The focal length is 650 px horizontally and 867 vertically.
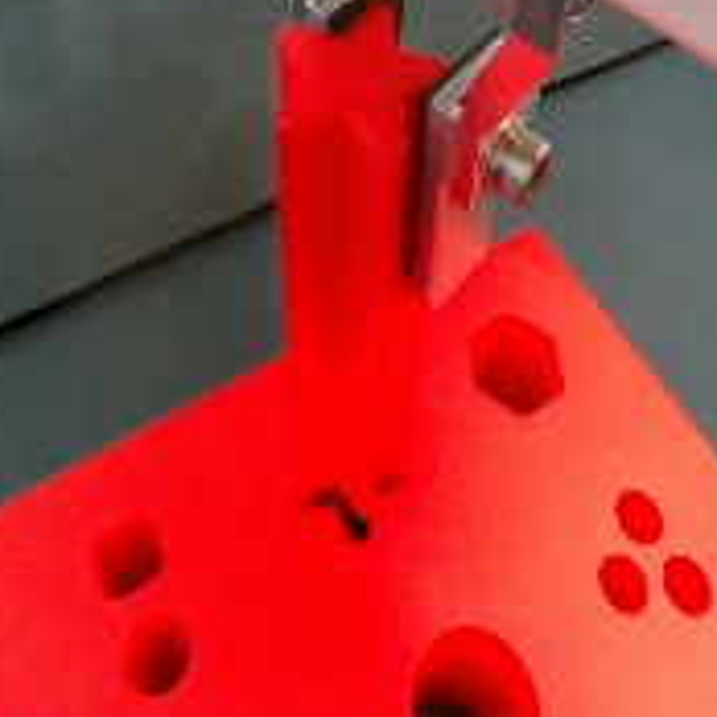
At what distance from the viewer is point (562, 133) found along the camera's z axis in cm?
38.7

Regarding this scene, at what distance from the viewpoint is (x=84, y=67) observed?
0.937 feet

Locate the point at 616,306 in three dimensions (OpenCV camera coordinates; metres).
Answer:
(0.128, -0.019, 0.321)

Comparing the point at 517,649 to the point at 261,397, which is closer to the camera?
the point at 517,649

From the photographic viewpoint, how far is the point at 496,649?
18.9 centimetres

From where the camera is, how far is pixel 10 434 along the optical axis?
0.263 m

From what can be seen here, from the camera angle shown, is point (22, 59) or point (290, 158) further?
point (22, 59)

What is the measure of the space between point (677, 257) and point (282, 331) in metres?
0.211

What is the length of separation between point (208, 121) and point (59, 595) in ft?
0.614

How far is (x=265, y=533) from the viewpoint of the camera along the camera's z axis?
0.644 feet

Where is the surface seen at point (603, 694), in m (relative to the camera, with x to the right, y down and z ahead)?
(0.068, 0.070, 0.179)

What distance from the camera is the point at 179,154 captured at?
306mm

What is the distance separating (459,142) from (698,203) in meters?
0.309

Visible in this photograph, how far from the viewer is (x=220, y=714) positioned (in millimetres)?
170

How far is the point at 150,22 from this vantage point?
0.969 feet

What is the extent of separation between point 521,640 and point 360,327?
9.3 centimetres

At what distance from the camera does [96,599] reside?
0.600 feet

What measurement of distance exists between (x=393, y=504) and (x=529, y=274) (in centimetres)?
9.8

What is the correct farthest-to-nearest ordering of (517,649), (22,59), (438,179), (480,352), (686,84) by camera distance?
1. (686,84)
2. (22,59)
3. (480,352)
4. (517,649)
5. (438,179)

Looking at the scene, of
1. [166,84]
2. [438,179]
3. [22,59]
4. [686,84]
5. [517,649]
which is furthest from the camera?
[686,84]

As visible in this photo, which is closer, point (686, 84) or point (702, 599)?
point (702, 599)

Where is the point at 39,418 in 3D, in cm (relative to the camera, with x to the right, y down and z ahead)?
(-13.4, 1.9, 26.8)

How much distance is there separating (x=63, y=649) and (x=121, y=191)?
0.171 metres
